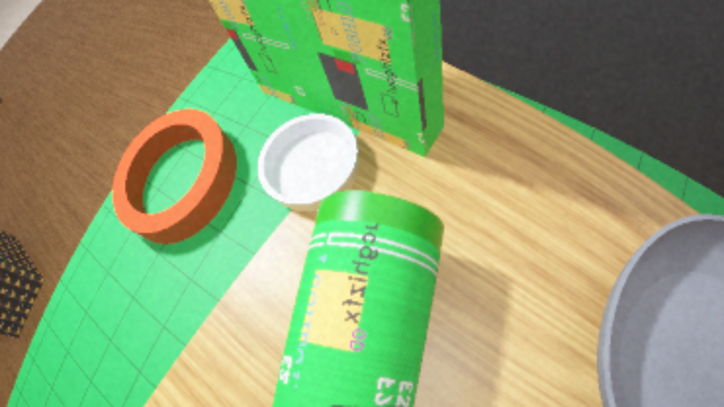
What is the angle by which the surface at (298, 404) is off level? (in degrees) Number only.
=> 22
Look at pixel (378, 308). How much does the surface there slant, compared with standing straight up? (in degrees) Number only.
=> 66
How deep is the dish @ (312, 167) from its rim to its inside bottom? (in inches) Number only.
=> 0.6
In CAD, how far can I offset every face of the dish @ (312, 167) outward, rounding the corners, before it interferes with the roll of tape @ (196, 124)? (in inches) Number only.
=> 1.1
